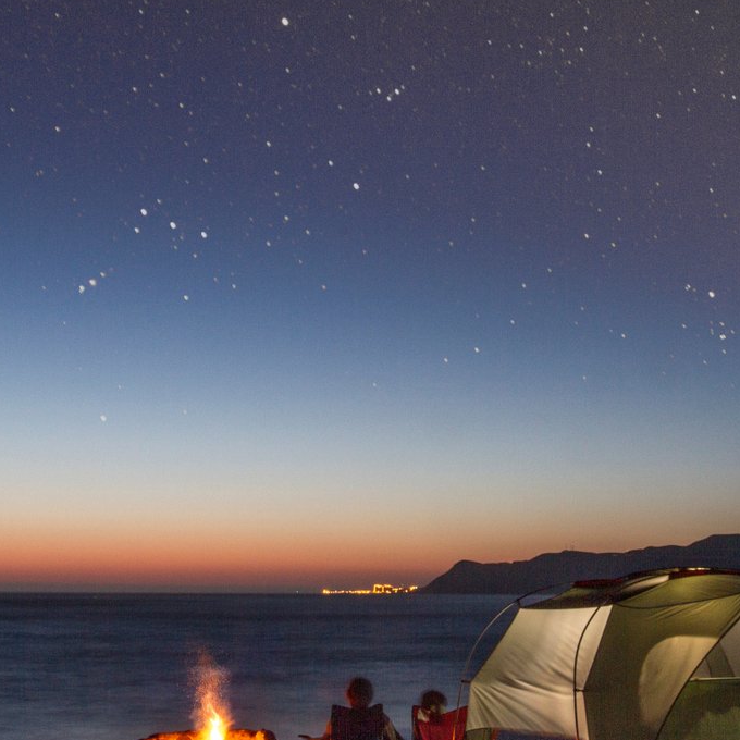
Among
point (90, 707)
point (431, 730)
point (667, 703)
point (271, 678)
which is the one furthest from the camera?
point (271, 678)

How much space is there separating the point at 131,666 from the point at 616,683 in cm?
3939

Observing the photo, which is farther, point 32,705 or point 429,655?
point 429,655

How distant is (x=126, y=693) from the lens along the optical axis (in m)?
31.0

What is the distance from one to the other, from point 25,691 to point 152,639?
39.3 metres

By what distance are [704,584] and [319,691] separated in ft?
88.0

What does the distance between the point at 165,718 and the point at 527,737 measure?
19317mm

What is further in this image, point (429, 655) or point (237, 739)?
point (429, 655)

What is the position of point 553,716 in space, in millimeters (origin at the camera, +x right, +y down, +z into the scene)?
(1337, 2534, 7356)

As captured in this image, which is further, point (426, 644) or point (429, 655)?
point (426, 644)

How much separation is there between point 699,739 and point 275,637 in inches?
2664

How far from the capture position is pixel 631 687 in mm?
7026

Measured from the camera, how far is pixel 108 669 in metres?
40.8

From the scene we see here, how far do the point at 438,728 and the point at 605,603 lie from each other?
2.27 metres

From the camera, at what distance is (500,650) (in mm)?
8192

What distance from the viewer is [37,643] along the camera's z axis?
58465mm

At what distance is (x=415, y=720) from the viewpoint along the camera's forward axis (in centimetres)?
901

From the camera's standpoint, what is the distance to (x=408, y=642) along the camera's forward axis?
64915mm

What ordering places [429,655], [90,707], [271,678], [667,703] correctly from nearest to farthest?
[667,703]
[90,707]
[271,678]
[429,655]

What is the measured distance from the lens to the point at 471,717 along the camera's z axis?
26.8 feet

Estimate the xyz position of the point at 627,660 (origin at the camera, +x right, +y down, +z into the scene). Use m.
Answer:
(1.82, 2.05, 7.12)

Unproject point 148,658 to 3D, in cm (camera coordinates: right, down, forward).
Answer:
(-1062, 1393, 4944)

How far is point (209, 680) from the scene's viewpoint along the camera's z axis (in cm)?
3767
